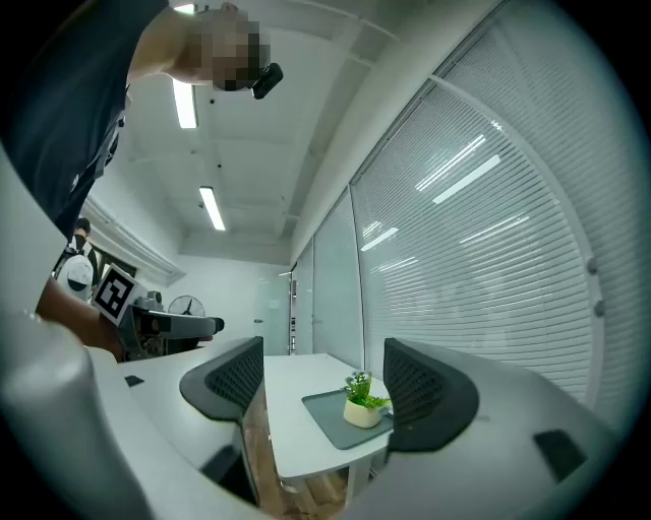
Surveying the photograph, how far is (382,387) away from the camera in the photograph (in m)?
0.623

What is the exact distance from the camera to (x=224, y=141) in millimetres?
1620

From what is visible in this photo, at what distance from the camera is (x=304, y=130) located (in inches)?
59.72

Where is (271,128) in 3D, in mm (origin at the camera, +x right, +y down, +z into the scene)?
(-723, -1768, 1580)

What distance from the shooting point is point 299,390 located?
0.611m

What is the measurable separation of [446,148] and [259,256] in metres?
4.188

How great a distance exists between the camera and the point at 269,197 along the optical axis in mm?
2875

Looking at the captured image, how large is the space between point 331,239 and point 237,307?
306.7 cm

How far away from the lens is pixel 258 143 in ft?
5.809

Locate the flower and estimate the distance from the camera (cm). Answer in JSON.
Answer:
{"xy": [360, 401], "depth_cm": 36.9}

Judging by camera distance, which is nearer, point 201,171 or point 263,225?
point 201,171

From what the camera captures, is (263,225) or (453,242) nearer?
(453,242)

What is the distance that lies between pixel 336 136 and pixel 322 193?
803 mm

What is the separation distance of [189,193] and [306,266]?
282.4 cm

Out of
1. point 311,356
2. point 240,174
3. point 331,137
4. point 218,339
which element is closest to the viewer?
point 311,356

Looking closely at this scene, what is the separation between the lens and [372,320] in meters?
0.898

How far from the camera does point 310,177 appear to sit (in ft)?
8.116

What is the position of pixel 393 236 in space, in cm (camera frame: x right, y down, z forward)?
(36.9, -14.6, 80.2)
